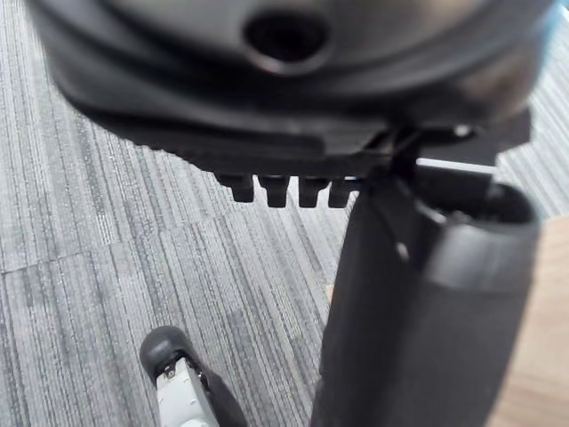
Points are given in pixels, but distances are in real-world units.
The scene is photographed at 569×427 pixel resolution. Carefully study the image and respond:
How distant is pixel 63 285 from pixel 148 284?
0.342 ft

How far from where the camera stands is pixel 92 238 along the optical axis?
38.3 cm

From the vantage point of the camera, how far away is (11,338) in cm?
32.7

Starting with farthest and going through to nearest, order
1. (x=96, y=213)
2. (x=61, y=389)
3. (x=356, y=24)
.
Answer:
(x=96, y=213), (x=61, y=389), (x=356, y=24)

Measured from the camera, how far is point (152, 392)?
0.357 m

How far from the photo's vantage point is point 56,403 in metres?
0.324

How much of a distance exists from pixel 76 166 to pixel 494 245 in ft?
1.701

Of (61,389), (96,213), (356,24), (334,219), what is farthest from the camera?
(334,219)

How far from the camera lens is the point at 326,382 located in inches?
2.46

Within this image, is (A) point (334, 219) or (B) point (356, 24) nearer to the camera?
(B) point (356, 24)

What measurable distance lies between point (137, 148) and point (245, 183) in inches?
16.60

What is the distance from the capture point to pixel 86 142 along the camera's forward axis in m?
0.412

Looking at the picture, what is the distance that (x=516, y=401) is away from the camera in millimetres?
182

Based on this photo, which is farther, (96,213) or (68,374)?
(96,213)

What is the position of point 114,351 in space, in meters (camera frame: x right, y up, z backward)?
(-0.245, -0.166, -0.357)

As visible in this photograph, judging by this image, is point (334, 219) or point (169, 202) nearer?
point (169, 202)

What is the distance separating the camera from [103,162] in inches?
16.22

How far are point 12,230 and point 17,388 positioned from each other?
0.203 meters

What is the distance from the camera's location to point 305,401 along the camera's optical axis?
408 mm

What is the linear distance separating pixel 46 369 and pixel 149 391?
129 millimetres

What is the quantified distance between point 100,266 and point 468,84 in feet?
1.512

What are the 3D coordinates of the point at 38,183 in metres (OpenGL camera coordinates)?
(-0.371, 0.064, -0.378)

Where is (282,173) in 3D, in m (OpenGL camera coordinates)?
(-0.004, 0.015, -0.075)
